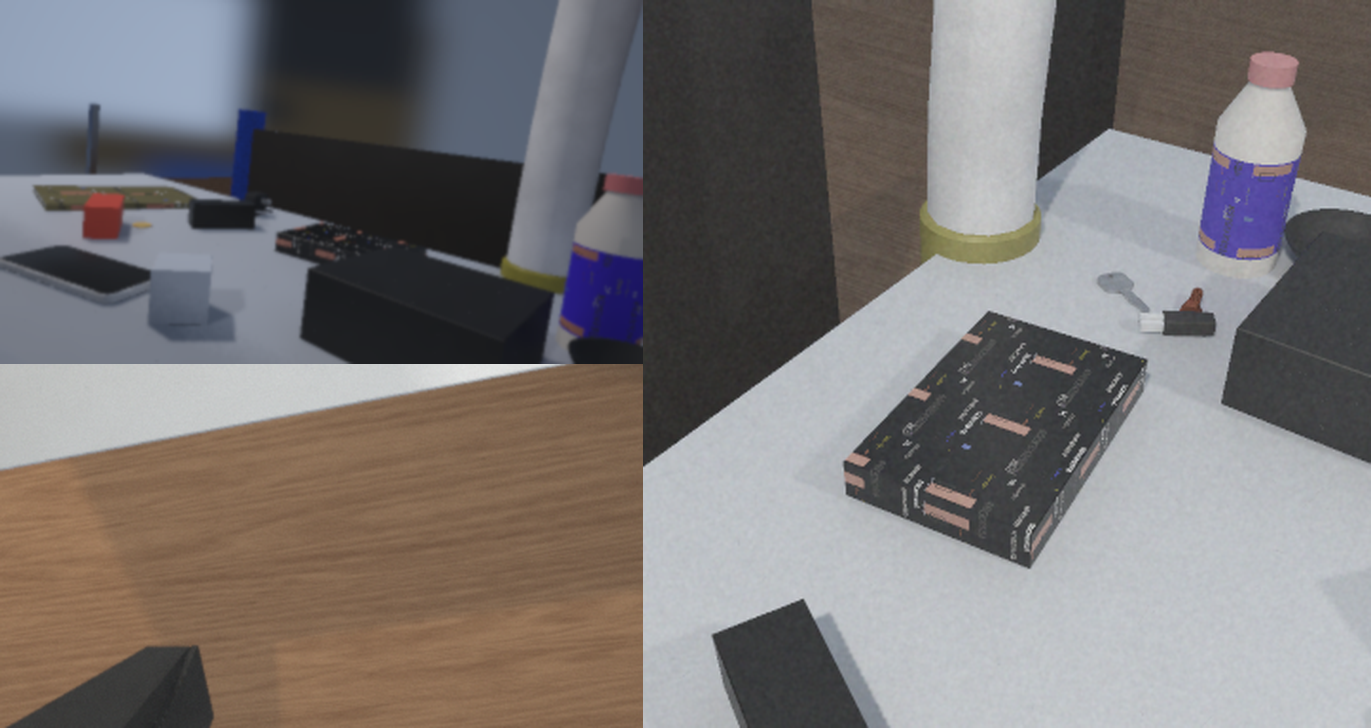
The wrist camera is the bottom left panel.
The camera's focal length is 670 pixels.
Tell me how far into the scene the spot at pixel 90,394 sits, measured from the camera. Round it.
45 cm.

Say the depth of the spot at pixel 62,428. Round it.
47 cm.

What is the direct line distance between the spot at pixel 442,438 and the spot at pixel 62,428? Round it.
76 cm.

